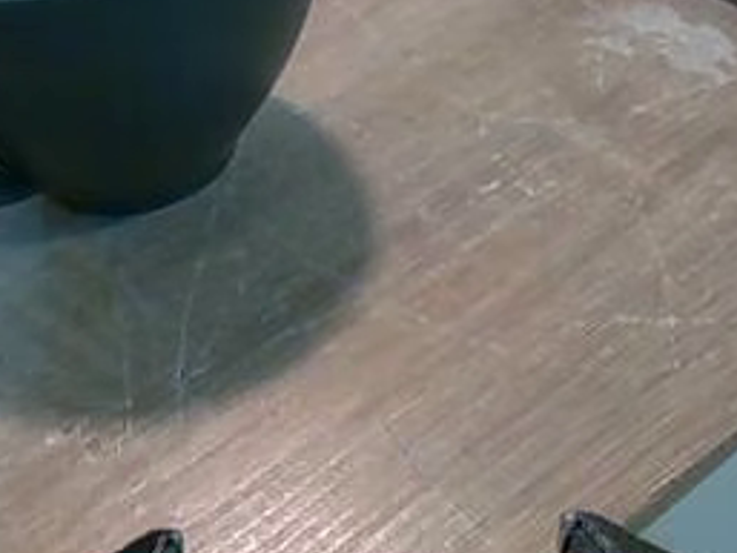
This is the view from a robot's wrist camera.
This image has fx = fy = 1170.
Prompt: Is the surface at (600, 348) nearer the camera than the surface at (471, 15), or is it the reverse?
Response: The surface at (600, 348)

Prompt: what is distance of the surface at (119, 50) to the camera
In cm, please.
Response: 18.9 cm

Prompt: The surface at (718, 428) is less than 40 cm from camera, true?
Response: Yes

Prompt: Find the distance between the surface at (388, 379) and the camera. In cm, please.
Response: 20.9 cm

Prompt: Give the depth of the surface at (27, 116) relative to the camera. In cm, please.
Response: 19.8 cm

Prompt: Estimate how far the surface at (577, 477) lies from the surface at (119, 50) in the physical scene. In cm, please.
Response: 10.2 cm

